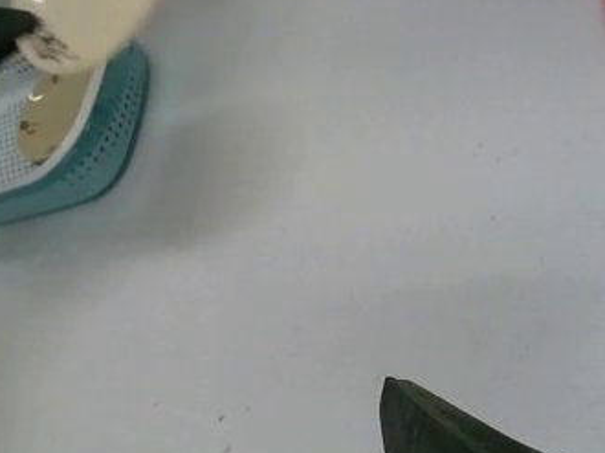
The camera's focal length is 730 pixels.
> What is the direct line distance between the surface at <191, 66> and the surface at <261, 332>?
32.3 centimetres
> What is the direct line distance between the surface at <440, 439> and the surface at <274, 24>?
63.7 centimetres
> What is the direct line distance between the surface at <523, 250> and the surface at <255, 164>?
24.7 centimetres
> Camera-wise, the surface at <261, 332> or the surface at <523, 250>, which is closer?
the surface at <523, 250>
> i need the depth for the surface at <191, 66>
74.9 centimetres
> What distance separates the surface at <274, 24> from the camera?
70.9 centimetres
